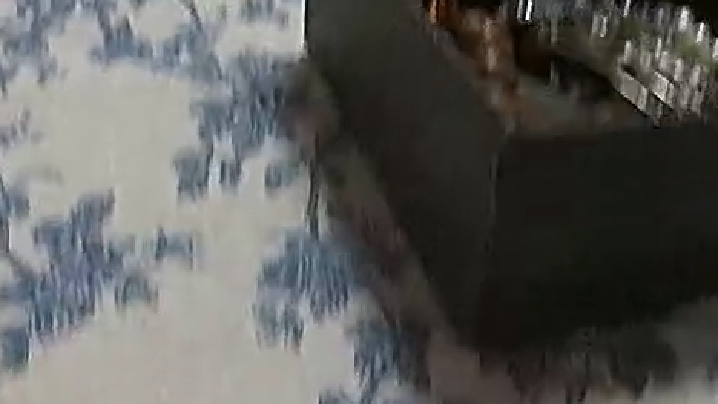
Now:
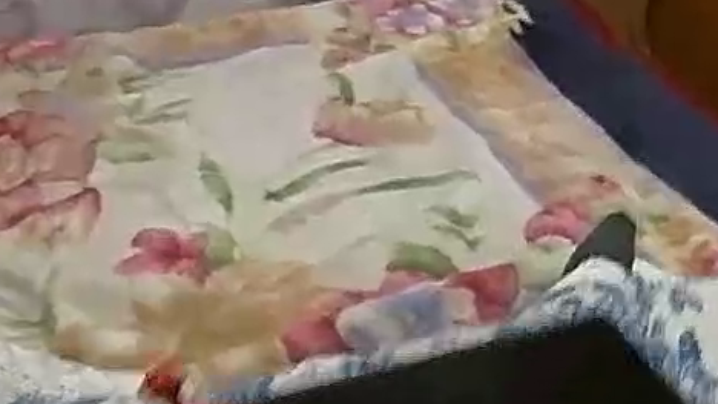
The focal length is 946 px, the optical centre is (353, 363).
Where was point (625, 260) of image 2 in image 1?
hidden
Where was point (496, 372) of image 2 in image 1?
out of view
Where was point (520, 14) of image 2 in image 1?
out of view
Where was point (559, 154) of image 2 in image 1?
out of view
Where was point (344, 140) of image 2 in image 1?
out of view
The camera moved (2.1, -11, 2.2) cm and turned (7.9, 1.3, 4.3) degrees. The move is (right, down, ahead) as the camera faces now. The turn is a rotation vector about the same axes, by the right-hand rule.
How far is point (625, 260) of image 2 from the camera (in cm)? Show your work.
Same point in image 1: hidden, so can't triangulate
Depth ≈ 74.0 cm
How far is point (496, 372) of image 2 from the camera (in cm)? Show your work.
Same point in image 1: out of view, so can't triangulate
Depth ≈ 25.2 cm
